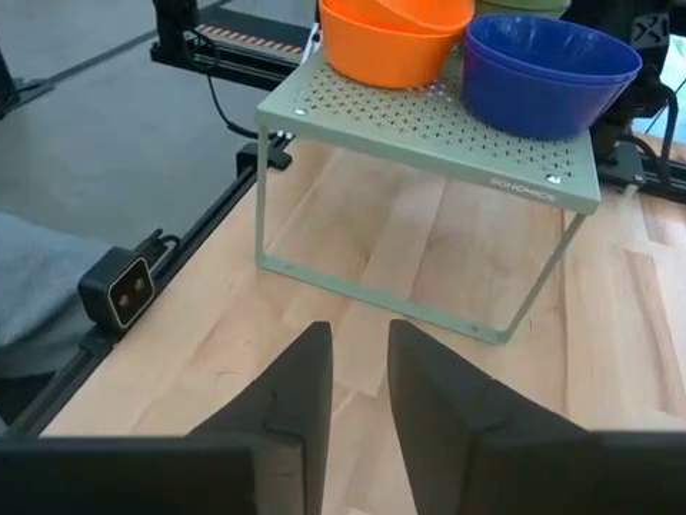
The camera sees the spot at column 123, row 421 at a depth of 30.5 centimetres.
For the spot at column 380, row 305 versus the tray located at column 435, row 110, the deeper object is the spot at column 380, row 305.
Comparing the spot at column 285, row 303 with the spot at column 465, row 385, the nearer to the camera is the spot at column 465, row 385.
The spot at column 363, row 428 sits 32.8 centimetres from the camera.
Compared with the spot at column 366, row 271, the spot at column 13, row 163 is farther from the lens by 141.7 centimetres.
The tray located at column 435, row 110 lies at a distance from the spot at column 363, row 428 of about 23.9 centimetres.
